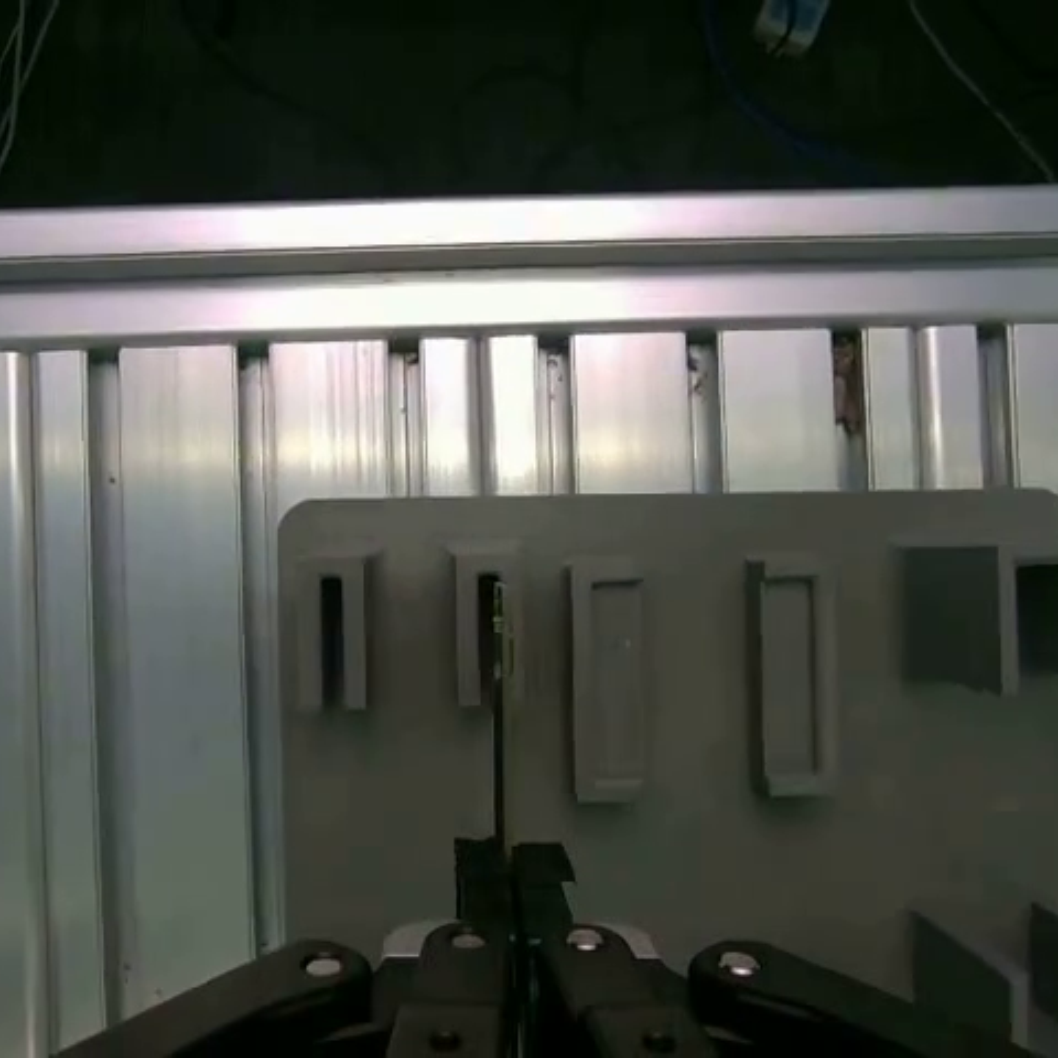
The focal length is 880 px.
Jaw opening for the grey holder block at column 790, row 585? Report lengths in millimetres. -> 21 millimetres.
